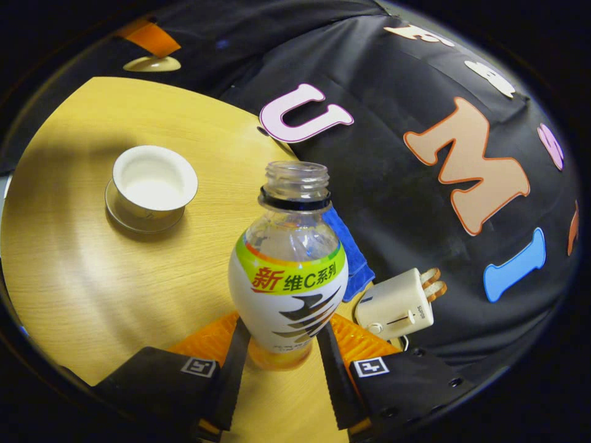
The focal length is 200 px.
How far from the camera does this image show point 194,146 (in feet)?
1.023

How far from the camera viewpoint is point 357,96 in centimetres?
54.5

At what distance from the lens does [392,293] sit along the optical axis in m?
0.344

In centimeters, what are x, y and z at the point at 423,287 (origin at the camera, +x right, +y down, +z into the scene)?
(28.9, 16.2, 35.1)

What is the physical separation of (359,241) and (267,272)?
58.1 cm

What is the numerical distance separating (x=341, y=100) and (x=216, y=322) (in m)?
0.779

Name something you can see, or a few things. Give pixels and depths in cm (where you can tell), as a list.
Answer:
- open teacup (154,184): 17.8 cm
- table (75,283)

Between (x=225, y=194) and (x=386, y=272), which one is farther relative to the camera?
(x=386, y=272)

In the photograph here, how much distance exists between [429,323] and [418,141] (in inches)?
21.59

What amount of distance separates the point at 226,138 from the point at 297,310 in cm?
46.3

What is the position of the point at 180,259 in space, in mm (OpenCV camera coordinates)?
(-123, 46, 183)

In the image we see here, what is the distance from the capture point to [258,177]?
413 mm

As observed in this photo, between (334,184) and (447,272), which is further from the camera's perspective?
(334,184)

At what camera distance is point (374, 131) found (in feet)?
1.787

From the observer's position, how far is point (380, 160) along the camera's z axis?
0.555 m

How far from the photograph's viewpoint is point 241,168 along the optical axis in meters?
0.385

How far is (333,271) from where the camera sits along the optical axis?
0.083m

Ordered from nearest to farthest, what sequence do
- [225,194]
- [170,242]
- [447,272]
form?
[170,242] < [225,194] < [447,272]
